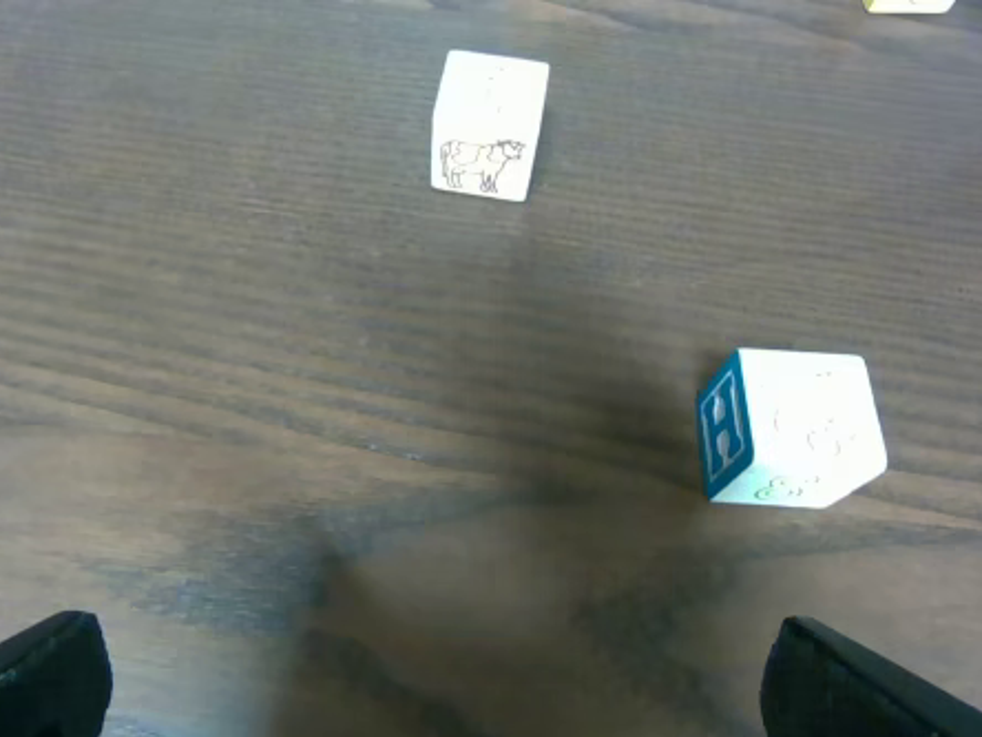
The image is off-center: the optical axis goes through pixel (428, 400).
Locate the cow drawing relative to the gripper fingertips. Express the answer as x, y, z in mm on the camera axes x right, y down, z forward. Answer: [11, -104, 115]
